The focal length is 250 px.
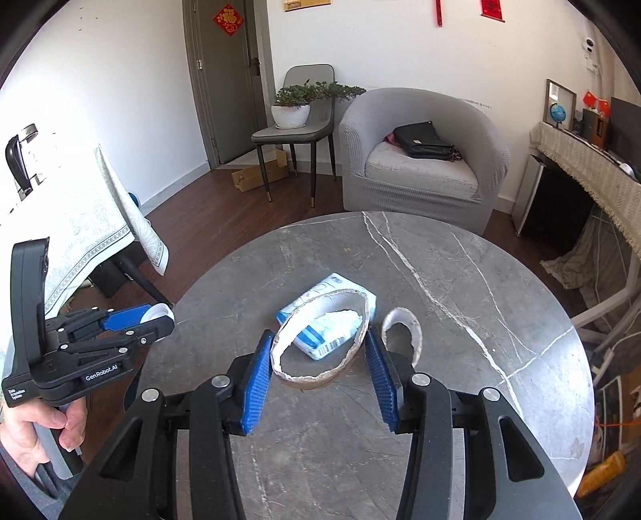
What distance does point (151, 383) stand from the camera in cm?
17.6

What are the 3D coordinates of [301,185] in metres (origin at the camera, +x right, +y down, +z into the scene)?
(-0.129, -0.571, 1.607)

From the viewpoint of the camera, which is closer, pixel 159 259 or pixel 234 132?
pixel 159 259

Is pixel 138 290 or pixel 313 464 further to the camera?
pixel 138 290

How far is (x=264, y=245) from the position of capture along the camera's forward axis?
0.310 m

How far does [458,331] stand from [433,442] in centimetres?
18.8

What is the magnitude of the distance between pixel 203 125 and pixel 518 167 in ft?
8.307

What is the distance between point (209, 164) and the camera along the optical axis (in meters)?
2.084

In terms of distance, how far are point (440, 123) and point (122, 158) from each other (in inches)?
84.37

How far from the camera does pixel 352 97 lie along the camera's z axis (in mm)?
1105

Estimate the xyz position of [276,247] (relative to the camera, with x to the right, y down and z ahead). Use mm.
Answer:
(-55, -28, 305)

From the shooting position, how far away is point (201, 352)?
203 mm

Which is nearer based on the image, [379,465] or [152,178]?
[379,465]

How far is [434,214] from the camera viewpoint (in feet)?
3.109

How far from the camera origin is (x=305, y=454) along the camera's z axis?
0.455 feet

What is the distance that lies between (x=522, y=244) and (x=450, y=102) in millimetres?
888

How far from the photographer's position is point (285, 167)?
1684 millimetres

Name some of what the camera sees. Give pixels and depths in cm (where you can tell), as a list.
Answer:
- grey armchair [420,159]: 93.7 cm
- torn cardboard ring [320,339]
